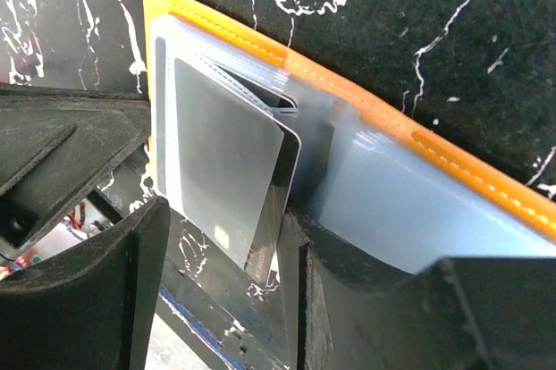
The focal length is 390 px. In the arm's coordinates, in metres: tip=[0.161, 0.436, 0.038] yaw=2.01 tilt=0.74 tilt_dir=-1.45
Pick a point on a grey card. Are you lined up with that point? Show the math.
Grey card: at (227, 164)
Going straight down, the gripper lands at: (221, 203)
Gap right in the picture ≈ 0.003 m
Gap up in the picture ≈ 0.022 m
Picture right, in the arm's axes = (cos(yaw), sin(yaw)) = (cos(2.01), sin(2.01)) = (-0.425, 0.905)
Picture up, in the arm's axes = (-sin(yaw), cos(yaw)) = (-0.905, -0.425)
Move = gap right · picture right + gap up · picture up = 0.003 · (-0.425, 0.905) + 0.022 · (-0.905, -0.425) = (-0.021, -0.007) m
Goal = tip + move = (0.161, 0.436) + (-0.021, -0.007) = (0.140, 0.429) m
Distance to move = √((-0.021)² + (-0.007)²) = 0.022 m
Lined up (within 0.02 m)? 0.022 ≥ 0.02, so no
